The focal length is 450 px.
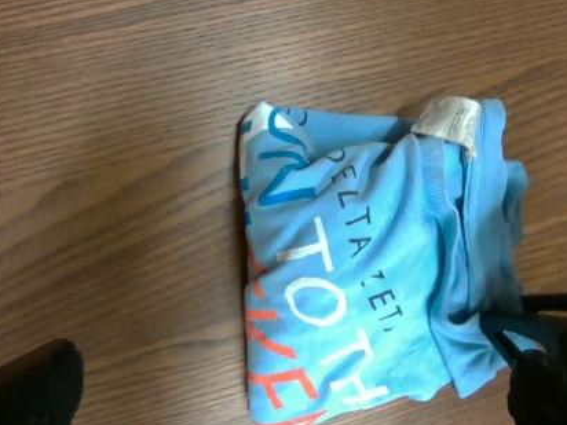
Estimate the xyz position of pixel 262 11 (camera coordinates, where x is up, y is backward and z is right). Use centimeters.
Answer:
(13.0, -28.7, -1.4)

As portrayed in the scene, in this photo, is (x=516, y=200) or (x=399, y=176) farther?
(x=516, y=200)

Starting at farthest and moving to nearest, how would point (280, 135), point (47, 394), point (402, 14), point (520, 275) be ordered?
point (520, 275), point (402, 14), point (280, 135), point (47, 394)

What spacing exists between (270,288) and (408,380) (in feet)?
0.380

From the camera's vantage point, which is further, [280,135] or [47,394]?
[280,135]

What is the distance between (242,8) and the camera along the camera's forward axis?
0.935 feet

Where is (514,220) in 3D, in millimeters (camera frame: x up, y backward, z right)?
(-5, -283, 149)

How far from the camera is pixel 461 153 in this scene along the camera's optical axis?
0.259 m

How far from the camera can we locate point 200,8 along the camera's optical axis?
28.1 centimetres

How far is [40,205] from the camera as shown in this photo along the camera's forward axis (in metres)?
0.281

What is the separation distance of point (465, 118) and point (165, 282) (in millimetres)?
216

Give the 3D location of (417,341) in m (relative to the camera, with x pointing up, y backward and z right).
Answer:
(-0.082, -0.282, 0.085)

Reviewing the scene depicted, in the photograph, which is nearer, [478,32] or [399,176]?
[399,176]

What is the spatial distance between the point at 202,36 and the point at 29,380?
0.248 meters

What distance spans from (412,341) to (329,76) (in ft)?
0.597

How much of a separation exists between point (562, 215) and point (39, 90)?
0.386m

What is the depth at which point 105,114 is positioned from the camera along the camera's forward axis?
28.0 centimetres

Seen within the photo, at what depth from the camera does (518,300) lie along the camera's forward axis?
28.1 cm

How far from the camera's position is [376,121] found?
303 millimetres

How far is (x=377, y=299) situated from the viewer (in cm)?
26.4

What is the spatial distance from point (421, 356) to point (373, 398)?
4.3 centimetres

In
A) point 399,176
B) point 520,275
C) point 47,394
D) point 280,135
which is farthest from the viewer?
point 520,275

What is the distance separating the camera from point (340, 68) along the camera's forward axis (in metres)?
0.301
